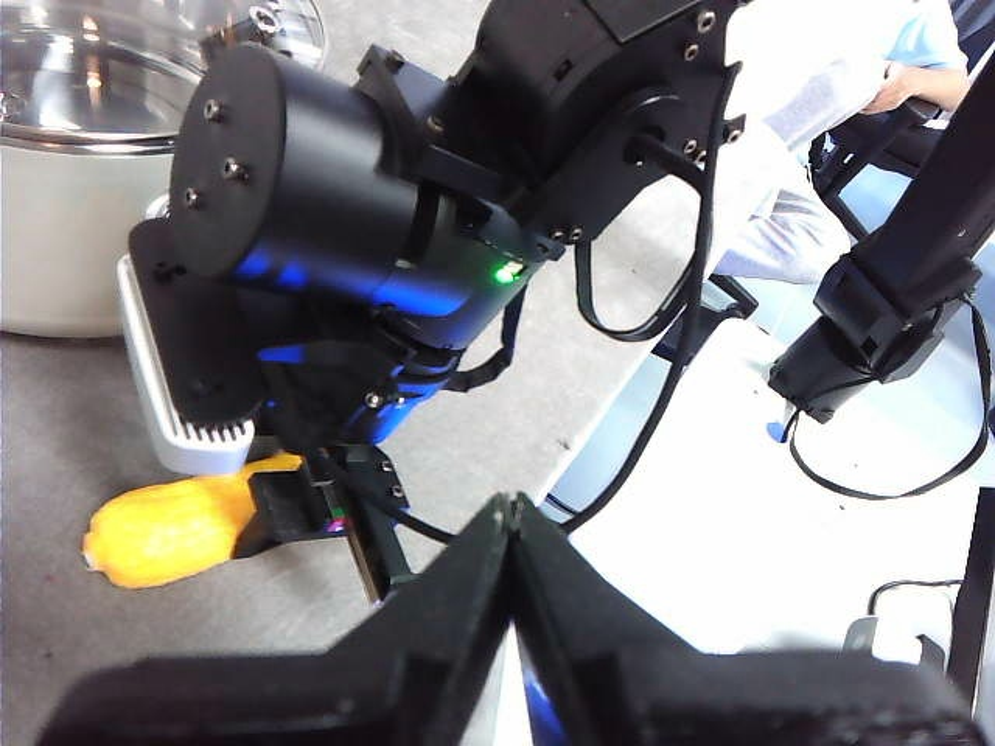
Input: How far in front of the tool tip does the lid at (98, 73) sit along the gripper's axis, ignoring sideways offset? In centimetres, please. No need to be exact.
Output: 35 cm.
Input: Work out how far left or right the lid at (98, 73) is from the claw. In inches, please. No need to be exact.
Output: Left by 10 in.
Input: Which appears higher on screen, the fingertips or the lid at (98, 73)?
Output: The lid at (98, 73).
